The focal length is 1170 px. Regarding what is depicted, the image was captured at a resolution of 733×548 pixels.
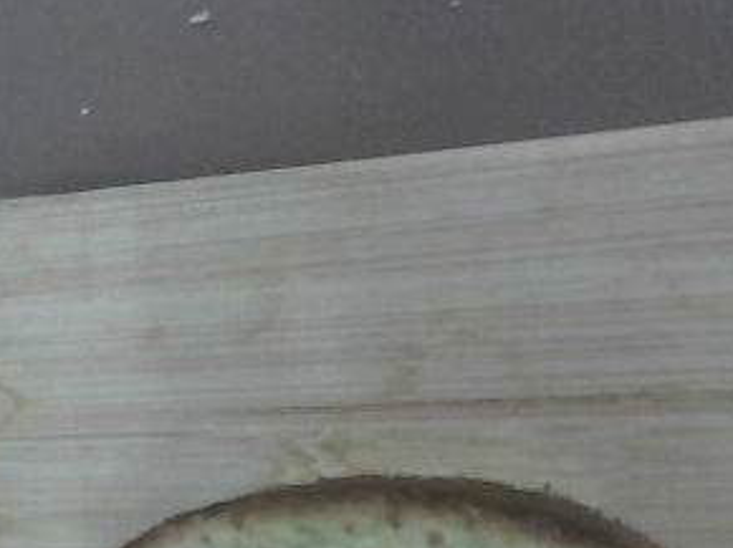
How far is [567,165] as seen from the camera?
0.565 feet

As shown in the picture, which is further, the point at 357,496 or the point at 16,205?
the point at 16,205

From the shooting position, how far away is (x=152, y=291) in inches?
7.95

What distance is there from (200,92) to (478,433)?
87 millimetres

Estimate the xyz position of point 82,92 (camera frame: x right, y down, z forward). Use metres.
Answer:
(-0.054, -0.035, 0.232)

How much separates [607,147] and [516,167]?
0.014m

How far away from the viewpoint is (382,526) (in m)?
0.165

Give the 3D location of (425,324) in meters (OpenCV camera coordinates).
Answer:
(0.009, 0.008, 0.181)

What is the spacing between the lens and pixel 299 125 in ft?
0.694

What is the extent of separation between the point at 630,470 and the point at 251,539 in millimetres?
54

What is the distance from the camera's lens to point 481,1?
0.198m

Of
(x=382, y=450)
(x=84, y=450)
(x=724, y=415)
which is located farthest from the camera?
(x=84, y=450)

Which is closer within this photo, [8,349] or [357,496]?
[357,496]

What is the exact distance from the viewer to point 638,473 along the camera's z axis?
16.6 centimetres

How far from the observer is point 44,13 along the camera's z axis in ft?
0.780

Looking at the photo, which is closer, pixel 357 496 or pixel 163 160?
pixel 357 496

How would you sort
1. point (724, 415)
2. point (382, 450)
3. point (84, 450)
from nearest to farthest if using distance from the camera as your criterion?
point (724, 415)
point (382, 450)
point (84, 450)

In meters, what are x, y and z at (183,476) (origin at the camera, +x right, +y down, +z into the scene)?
(-0.029, 0.032, 0.197)

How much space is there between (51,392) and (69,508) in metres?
0.019

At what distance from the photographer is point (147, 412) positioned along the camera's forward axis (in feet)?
0.658

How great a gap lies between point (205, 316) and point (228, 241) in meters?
0.013

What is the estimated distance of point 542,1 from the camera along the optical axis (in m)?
0.193

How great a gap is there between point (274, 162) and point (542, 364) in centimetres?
6.8
